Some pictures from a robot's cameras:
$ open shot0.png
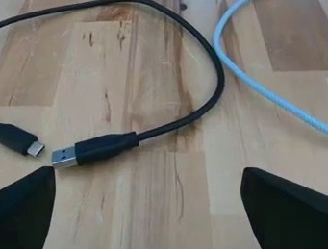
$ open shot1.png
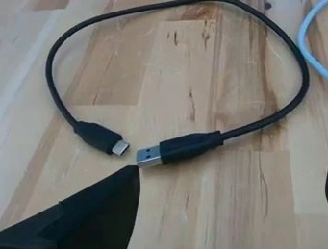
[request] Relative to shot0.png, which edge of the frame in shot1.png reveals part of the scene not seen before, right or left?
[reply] Left
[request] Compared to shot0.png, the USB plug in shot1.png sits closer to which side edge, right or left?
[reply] Right
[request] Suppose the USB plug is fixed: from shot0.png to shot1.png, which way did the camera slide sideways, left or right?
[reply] Left
